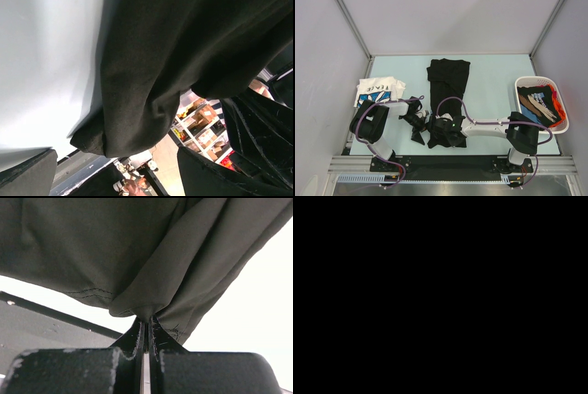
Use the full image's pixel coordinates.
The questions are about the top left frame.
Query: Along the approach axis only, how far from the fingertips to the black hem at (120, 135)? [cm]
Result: About 0.5 cm
